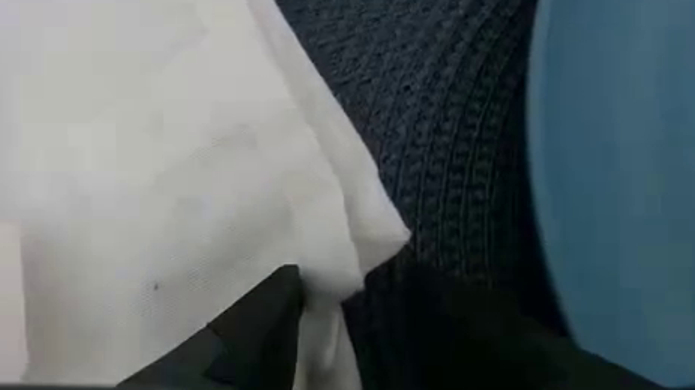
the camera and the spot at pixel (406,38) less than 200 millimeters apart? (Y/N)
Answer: Y
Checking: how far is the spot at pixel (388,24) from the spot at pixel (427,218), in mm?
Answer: 52 millimeters
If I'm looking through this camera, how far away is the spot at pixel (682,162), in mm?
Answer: 115 millimeters
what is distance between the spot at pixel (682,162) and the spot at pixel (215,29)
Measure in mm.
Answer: 118 millimeters
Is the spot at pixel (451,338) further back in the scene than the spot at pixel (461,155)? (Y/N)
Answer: N
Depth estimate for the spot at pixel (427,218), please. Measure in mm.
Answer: 115 millimeters
